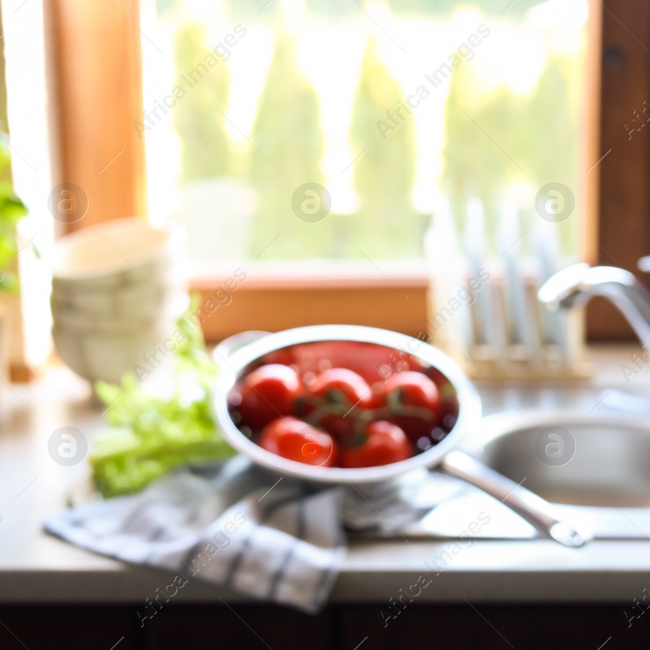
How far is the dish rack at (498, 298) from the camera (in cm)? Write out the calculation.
Endpoints: (507, 199), (507, 377)
Real span ≈ 24.3 cm
Apparent span = 377 − 199 = 178 px
Focal length ≈ 880 px
Distance from the camera = focal length × real span ÷ apparent span = 880 × 24.3 ÷ 178 = 120.1 cm
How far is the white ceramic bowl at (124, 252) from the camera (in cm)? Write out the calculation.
Endpoints: (50, 265), (179, 231)
Real span ≈ 18.2 cm
Apparent span = √((179 − 50)² + (265 − 231)²) = 133 px
Distance from the camera = focal length × real span ÷ apparent span = 880 × 18.2 ÷ 133 = 120.4 cm
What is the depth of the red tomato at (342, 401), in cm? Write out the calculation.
Endpoints: (339, 367), (340, 443)
Real span ≈ 7.6 cm
Apparent span = √((340 − 339)² + (443 − 367)²) = 76 px
Distance from the camera = focal length × real span ÷ apparent span = 880 × 7.6 ÷ 76 = 88.0 cm
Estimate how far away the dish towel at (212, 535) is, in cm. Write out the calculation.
Endpoints: (44, 521), (327, 600)
Real span ≈ 25.3 cm
Apparent span = √((327 − 44)² + (600 − 521)²) = 294 px
Distance from the camera = focal length × real span ÷ apparent span = 880 × 25.3 ÷ 294 = 75.7 cm
